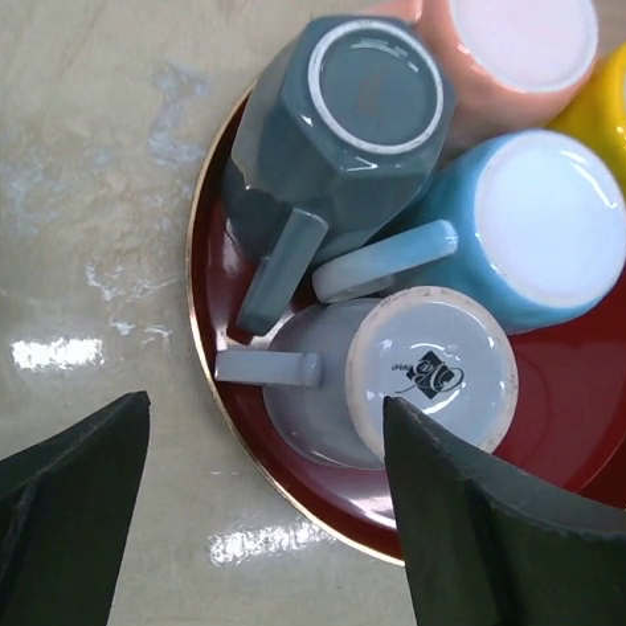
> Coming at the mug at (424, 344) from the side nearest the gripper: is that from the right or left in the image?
left
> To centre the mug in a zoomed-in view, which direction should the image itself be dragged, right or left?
left
